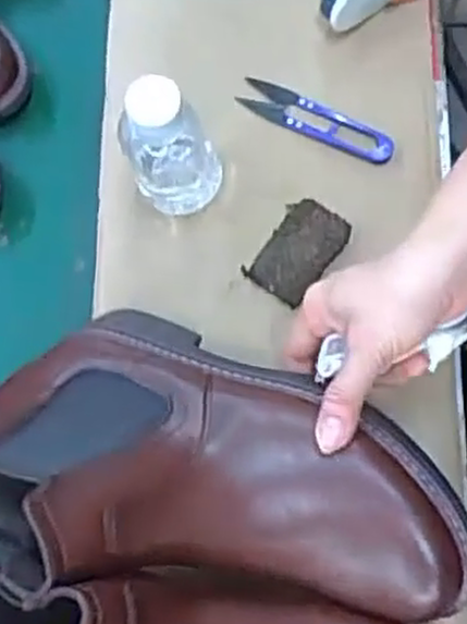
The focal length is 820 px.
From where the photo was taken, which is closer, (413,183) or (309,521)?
(309,521)

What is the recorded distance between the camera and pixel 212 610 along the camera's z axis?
431 millimetres

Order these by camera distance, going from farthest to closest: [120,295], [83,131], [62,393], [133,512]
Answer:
[83,131]
[120,295]
[62,393]
[133,512]

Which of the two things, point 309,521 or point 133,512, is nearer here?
point 133,512

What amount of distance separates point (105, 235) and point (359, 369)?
22.5cm

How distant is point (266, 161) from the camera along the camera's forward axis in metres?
0.588

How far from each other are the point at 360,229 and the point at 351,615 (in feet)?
0.831

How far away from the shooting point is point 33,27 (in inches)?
25.32

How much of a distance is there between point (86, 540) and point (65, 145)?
342mm

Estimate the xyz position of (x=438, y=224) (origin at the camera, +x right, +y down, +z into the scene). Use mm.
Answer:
(106, -45, 416)

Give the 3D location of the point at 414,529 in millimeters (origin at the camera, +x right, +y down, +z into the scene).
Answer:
(95, 112, 441)

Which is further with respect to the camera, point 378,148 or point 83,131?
point 83,131

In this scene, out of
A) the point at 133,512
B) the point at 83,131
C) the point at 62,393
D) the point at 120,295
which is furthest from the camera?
the point at 83,131

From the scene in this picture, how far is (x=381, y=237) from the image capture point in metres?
0.576

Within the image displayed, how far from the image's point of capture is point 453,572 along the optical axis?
1.429 ft

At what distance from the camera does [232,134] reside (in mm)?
596

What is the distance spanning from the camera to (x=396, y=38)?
60.3cm

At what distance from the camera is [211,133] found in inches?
23.66

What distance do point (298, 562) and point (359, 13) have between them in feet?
1.237

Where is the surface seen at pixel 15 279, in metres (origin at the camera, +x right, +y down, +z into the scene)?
(-0.162, -0.026, 0.629)

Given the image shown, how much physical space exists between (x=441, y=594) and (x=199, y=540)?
0.126 meters

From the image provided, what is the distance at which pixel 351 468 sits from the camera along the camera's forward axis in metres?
0.462

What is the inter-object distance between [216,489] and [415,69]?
35.3 centimetres
